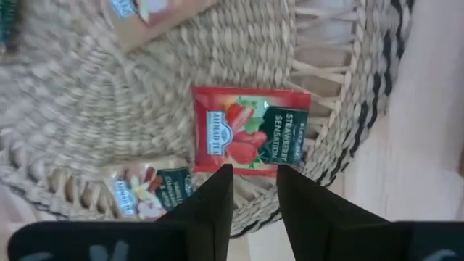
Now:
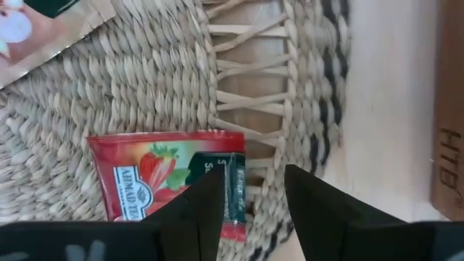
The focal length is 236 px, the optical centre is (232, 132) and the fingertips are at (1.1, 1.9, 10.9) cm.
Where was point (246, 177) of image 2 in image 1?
[306, 130]
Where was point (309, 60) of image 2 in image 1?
[371, 41]
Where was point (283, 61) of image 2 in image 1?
[350, 40]
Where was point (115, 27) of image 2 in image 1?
[224, 5]
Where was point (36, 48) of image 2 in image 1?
[167, 17]
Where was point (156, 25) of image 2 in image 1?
[255, 5]
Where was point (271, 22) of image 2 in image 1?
[346, 7]
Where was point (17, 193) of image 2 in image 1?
[132, 124]
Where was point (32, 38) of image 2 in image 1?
[166, 10]
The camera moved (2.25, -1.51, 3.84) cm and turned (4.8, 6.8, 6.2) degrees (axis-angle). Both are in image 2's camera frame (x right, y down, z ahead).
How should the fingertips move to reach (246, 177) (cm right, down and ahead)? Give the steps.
Match in image 1: (306, 130)
Lens distortion: small
With the camera's turn undone = (306, 130) rotated by (-4.8, -6.8, -6.2) degrees = (277, 143)
Parallax in y = 143 − 177 = -34 px
Pixels from centre = 143 − 132 = 11 px
Depth = (focal length × move down − pixels from centre × move ahead) ÷ parallax = (236 × (-1.51) − 11 × 3.84) ÷ (-34) = (-356.36 − 42.24) ÷ (-34) = -398.6 ÷ (-34) = 11.7 cm
Right of the camera = (x − centre x) × depth ÷ focal length = (246 − 232) × 11.7 ÷ 236 = 0.7 cm
Down from the camera = (y − centre y) × depth ÷ focal length = (177 − 132) × 11.7 ÷ 236 = 2.2 cm
Offset = (right, down, depth) − fingertips = (0.7, 2.2, 11.7) − (1.1, 1.9, 10.9) = (-0.4, 0.3, 0.8) cm
Would closing now pinch that exact spot? maybe
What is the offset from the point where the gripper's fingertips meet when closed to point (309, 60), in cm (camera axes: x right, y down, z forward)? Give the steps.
Match in image 1: (371, 41)
Lens distortion: small, but the parallax is too slight for a reliable depth
Estimated depth ≈ 10.5 cm
Right of the camera = (x − centre x) × depth ÷ focal length = (309 − 232) × 10.5 ÷ 236 = 3.4 cm
Down from the camera = (y − centre y) × depth ÷ focal length = (60 − 132) × 10.5 ÷ 236 = -3.2 cm
Offset = (right, down, depth) − fingertips = (3.4, -3.2, 10.5) − (1.1, 1.9, 10.9) = (2.3, -5.1, -0.4) cm
Would closing now pinch that exact spot? no
